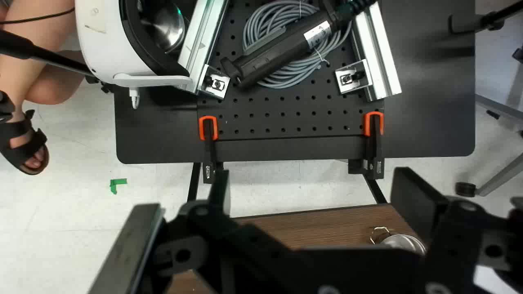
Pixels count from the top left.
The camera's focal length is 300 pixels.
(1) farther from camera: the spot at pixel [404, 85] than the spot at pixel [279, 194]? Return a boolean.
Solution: false
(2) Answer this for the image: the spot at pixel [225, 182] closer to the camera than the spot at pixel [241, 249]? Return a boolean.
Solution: false
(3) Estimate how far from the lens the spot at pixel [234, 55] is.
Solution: 50 centimetres
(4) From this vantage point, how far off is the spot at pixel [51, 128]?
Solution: 129 centimetres
